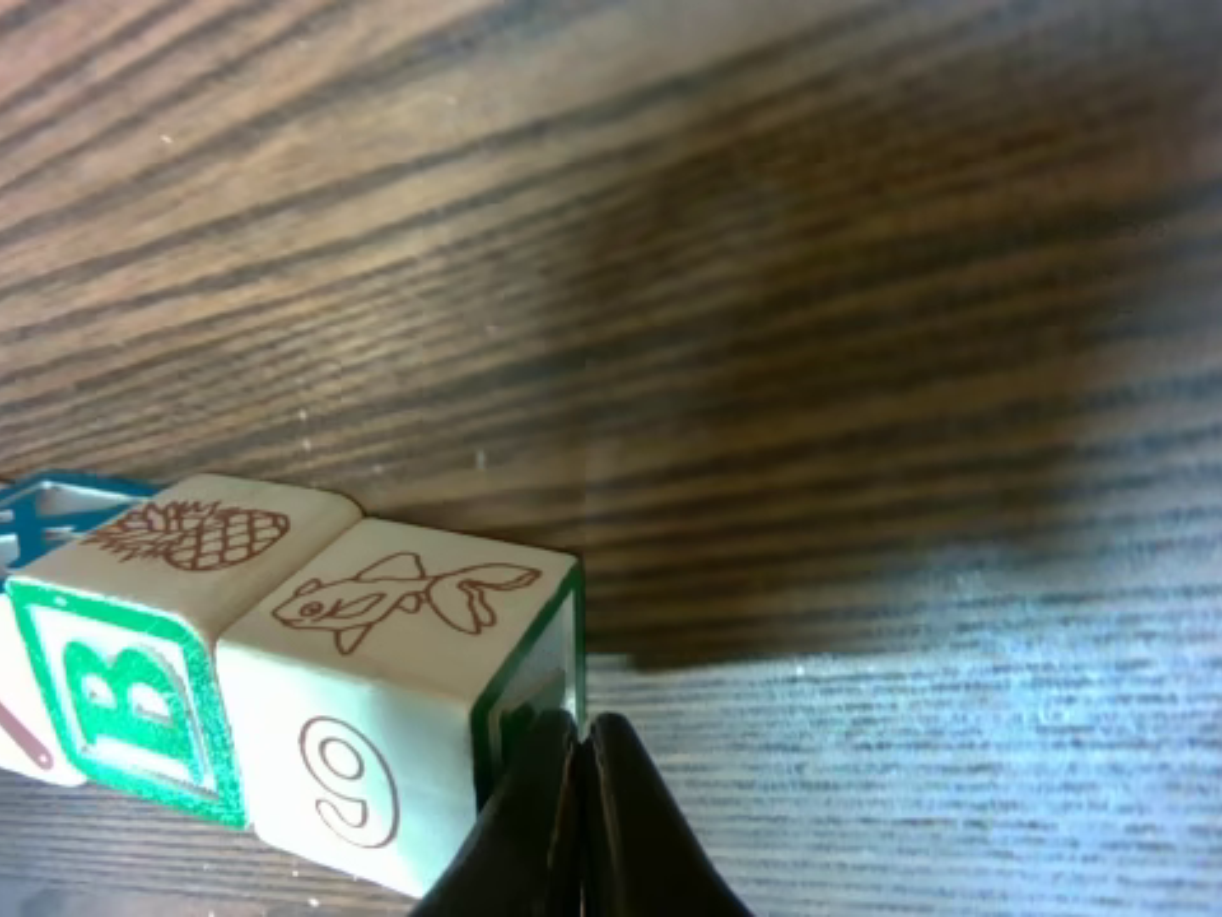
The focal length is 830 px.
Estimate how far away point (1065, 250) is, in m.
0.072
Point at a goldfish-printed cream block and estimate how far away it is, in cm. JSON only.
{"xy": [395, 666], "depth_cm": 8.2}
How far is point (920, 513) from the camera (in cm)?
8.5
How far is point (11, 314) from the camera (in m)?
0.120
